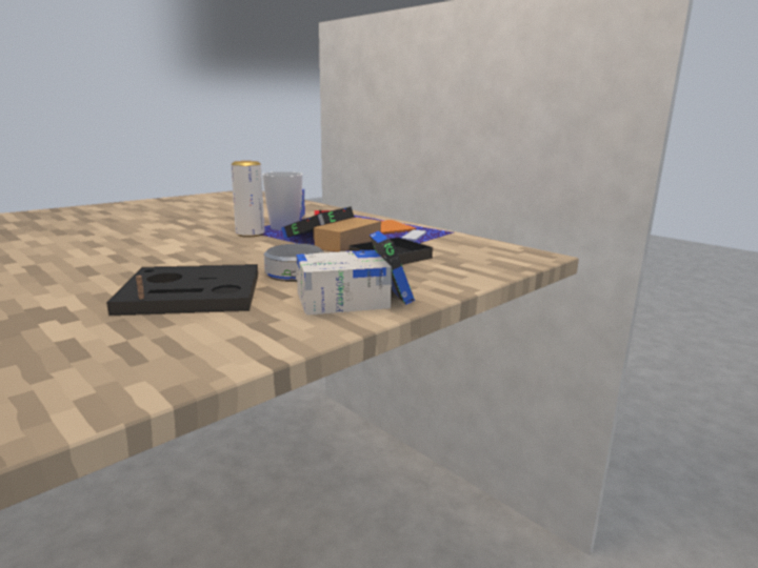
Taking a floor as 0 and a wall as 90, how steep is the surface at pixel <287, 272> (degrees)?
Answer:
90°.
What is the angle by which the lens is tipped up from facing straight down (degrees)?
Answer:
72°.
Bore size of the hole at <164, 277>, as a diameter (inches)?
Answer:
1.7 inches.
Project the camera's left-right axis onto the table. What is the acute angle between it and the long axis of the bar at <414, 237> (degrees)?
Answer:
69°.
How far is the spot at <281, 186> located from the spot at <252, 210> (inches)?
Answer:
3.1 inches.
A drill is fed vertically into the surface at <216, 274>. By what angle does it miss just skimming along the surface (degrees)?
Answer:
90°.
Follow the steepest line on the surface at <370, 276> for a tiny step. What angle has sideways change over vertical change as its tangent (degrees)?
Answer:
0°.
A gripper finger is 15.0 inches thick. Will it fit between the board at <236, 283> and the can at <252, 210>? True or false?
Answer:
False.
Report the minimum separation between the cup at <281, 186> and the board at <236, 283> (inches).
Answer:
11.3 inches.
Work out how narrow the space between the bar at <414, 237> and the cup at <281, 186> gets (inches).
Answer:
8.5 inches.
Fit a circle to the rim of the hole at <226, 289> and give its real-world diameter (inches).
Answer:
1.4 inches.
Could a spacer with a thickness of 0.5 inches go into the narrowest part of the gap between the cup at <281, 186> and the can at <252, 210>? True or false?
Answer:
True.
